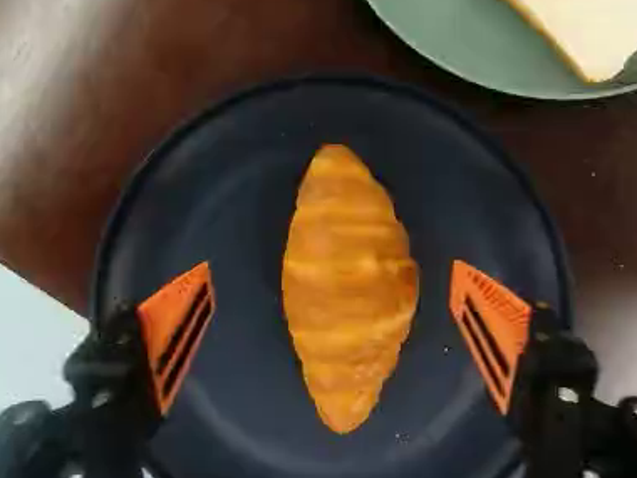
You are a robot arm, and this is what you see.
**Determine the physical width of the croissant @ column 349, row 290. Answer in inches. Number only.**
2.6

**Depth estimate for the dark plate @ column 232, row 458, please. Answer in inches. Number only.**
8.7

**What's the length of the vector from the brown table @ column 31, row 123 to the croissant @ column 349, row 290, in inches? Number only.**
8.4

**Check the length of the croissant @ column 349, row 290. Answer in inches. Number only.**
5.6

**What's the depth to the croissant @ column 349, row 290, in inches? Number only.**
7.0

